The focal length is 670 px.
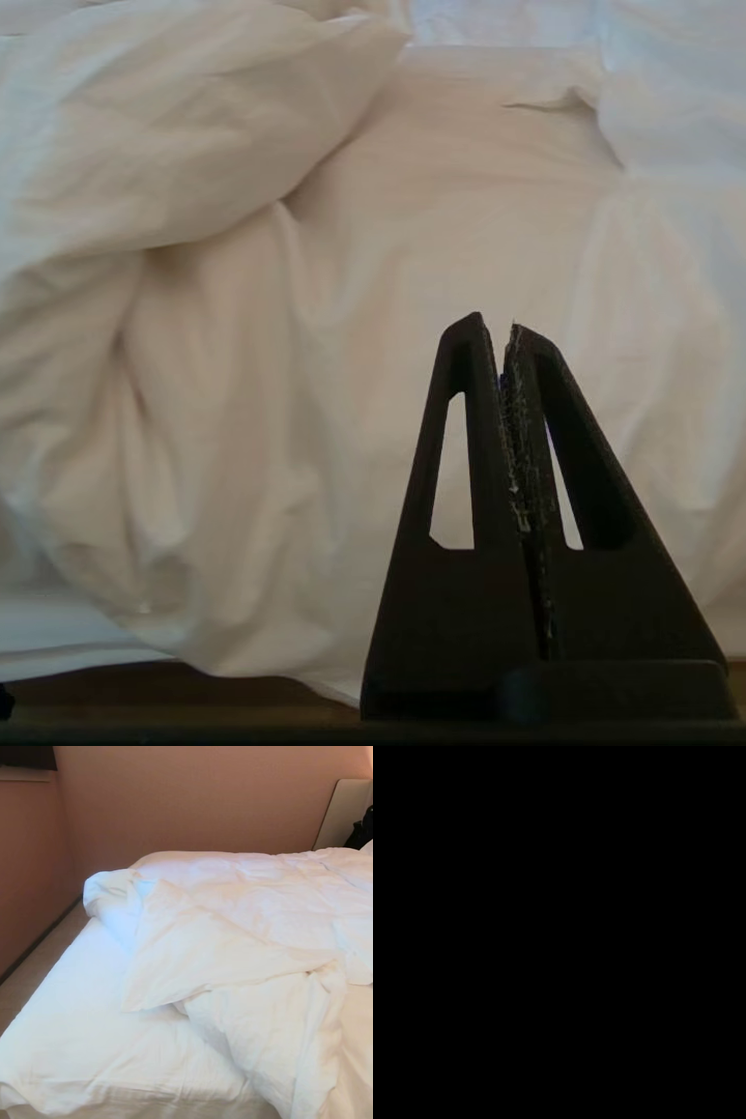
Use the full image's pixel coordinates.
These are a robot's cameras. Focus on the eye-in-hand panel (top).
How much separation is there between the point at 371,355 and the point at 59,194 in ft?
0.453

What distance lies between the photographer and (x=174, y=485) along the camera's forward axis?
32.2 centimetres

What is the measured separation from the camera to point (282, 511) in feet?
1.043

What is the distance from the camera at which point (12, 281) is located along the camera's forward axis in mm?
262

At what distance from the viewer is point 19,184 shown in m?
0.274

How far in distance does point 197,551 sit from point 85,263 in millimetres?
129

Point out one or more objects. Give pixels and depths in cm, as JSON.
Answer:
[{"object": "duvet", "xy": [131, 341], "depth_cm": 32.8}]

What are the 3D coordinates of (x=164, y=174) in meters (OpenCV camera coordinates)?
(-0.085, -0.082, 0.291)

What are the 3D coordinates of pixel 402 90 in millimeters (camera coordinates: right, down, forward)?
(22, -199, 475)

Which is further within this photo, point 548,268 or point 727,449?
point 548,268

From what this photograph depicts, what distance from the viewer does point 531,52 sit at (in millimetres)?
552

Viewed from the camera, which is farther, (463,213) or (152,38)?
(463,213)

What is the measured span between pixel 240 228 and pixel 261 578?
17.2cm

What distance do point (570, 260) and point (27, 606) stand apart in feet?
1.109

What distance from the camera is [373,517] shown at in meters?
0.306

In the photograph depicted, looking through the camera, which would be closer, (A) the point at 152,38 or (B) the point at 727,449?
(B) the point at 727,449

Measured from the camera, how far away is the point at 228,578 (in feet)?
1.050

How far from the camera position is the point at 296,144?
34.8 cm
